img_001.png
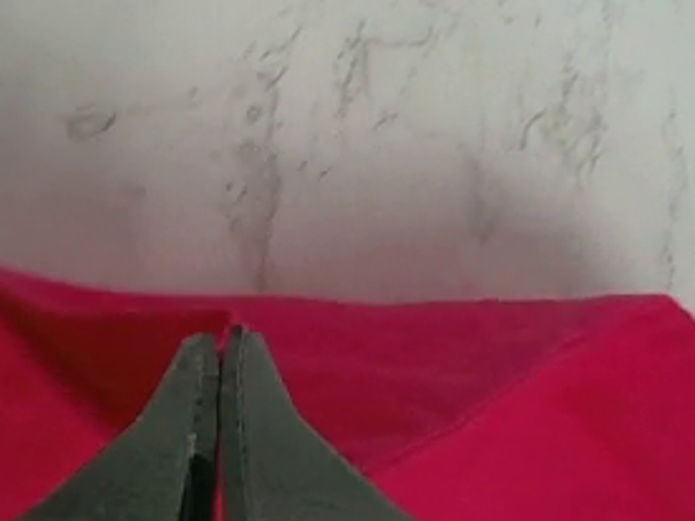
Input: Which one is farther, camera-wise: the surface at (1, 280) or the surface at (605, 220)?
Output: In this photo, of the surface at (1, 280) and the surface at (605, 220), the more distant one is the surface at (605, 220).
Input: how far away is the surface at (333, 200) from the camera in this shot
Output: From the viewpoint of this photo, the surface at (333, 200) is 9.9in away.
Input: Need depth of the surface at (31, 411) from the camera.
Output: The camera sees the surface at (31, 411) at a depth of 7.8in.
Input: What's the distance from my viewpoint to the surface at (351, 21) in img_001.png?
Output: Measured from the camera, the surface at (351, 21) in img_001.png is 9.6in away.
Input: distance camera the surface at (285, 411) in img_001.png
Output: The z-distance from the camera to the surface at (285, 411) in img_001.png is 4.3in.
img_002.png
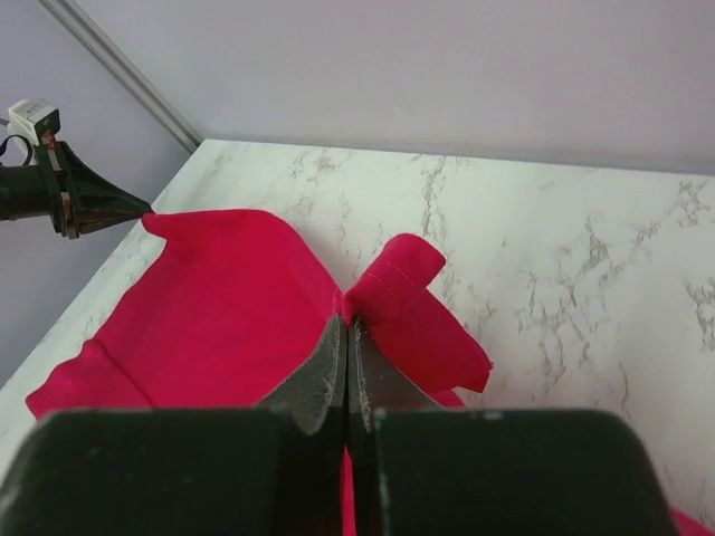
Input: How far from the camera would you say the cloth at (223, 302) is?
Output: By my estimate, the cloth at (223, 302) is 19.3in from the camera.
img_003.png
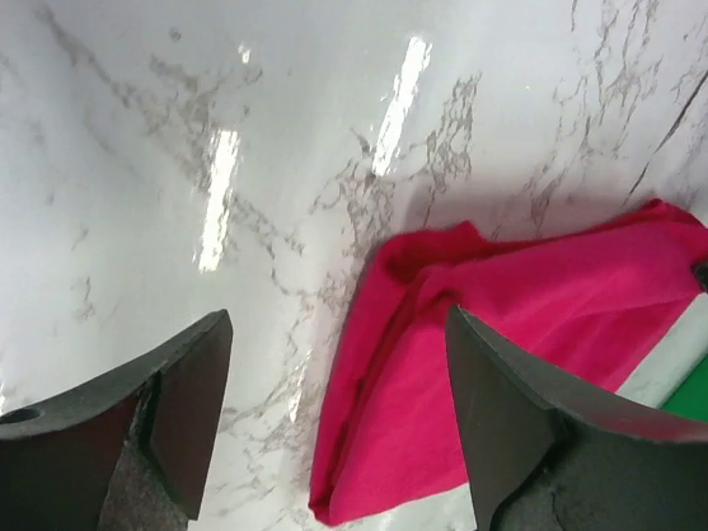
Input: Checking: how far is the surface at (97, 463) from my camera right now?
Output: From the viewpoint of this photo, the surface at (97, 463) is 2.6in away.
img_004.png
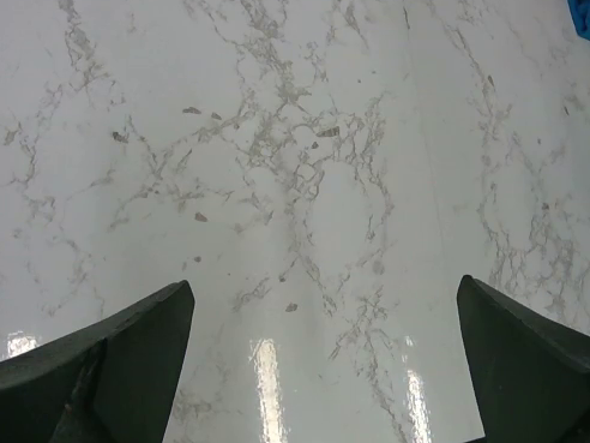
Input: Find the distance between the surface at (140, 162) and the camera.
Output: The depth at the surface at (140, 162) is 14.8in.
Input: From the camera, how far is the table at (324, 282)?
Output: The range from the camera to the table at (324, 282) is 16.1in.
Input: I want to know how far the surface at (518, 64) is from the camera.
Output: The depth at the surface at (518, 64) is 22.6in.
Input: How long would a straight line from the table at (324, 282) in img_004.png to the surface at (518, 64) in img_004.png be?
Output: The estimated distance from the surface at (518, 64) in img_004.png to the table at (324, 282) in img_004.png is 15.5in.
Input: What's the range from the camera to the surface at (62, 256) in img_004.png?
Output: Measured from the camera, the surface at (62, 256) in img_004.png is 13.4in away.
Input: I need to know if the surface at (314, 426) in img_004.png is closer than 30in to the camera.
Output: yep
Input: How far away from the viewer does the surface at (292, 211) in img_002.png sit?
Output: Seen from the camera, the surface at (292, 211) in img_002.png lies at a depth of 20.9in.
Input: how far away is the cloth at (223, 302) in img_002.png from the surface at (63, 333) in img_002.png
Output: The 3D distance between the surface at (63, 333) in img_002.png and the cloth at (223, 302) in img_002.png comes to 12.0in.
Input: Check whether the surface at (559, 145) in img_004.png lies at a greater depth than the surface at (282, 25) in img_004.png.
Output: yep
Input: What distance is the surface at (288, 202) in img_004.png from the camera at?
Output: The depth at the surface at (288, 202) in img_004.png is 16.3in.
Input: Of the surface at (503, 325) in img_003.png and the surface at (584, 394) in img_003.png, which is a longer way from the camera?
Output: Of the surface at (503, 325) in img_003.png and the surface at (584, 394) in img_003.png, the camera is farther from the surface at (503, 325) in img_003.png.
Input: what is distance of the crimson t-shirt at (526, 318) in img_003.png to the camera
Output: Measured from the camera, the crimson t-shirt at (526, 318) in img_003.png is 8.4in away.
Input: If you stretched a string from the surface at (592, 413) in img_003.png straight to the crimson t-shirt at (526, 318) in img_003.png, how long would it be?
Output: The direct distance between the surface at (592, 413) in img_003.png and the crimson t-shirt at (526, 318) in img_003.png works out to 5.8in.
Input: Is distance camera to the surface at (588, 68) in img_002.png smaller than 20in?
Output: yep
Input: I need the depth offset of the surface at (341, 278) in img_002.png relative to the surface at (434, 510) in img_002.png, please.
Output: Behind the surface at (434, 510) in img_002.png, at a greater camera distance, sits the surface at (341, 278) in img_002.png, by 15.9in.
